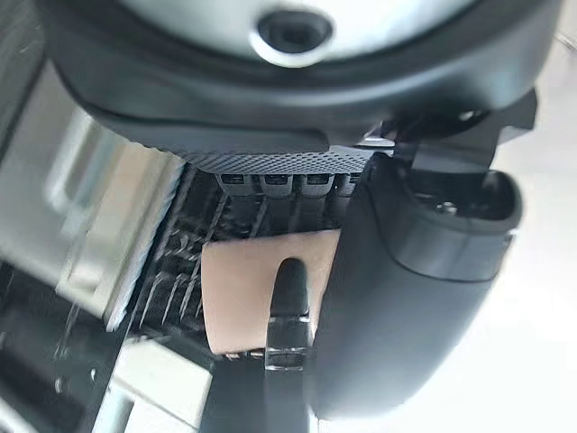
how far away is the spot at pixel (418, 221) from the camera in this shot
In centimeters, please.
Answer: 5.1 centimeters.
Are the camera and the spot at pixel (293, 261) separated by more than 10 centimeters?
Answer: Yes.
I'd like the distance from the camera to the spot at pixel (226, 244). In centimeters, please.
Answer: 16.1 centimeters.
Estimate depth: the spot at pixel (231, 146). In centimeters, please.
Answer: 6.3 centimeters.
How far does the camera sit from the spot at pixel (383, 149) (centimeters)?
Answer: 7.1 centimeters.
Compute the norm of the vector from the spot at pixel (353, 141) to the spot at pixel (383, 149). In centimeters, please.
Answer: 1.5 centimeters.
